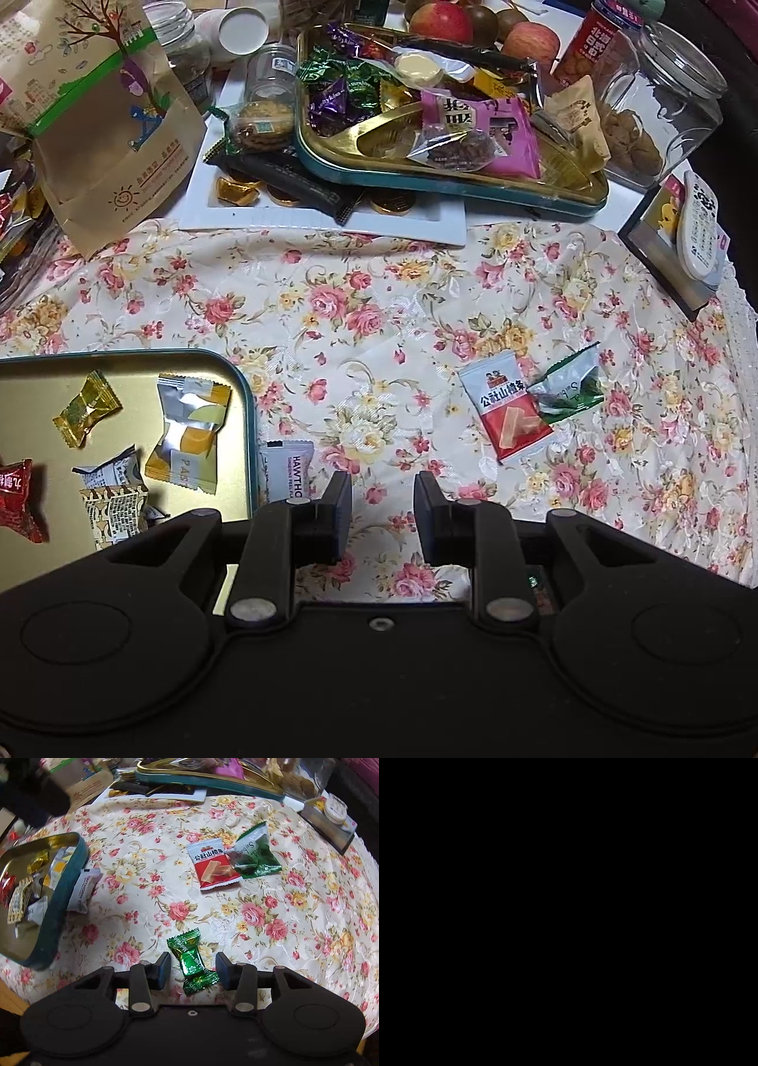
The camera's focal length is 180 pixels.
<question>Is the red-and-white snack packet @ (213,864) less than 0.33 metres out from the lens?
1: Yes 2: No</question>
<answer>1</answer>
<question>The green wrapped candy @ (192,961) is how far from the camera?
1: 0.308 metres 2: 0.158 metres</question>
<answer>2</answer>
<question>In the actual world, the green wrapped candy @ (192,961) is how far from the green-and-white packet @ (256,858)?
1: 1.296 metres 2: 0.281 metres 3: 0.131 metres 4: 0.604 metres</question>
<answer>3</answer>
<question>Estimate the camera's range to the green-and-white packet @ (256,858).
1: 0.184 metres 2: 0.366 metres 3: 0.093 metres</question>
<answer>1</answer>
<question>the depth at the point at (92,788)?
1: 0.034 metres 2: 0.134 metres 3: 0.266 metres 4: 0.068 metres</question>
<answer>3</answer>
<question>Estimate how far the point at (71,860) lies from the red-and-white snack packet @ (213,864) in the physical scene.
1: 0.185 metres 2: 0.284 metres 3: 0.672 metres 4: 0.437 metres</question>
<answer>1</answer>
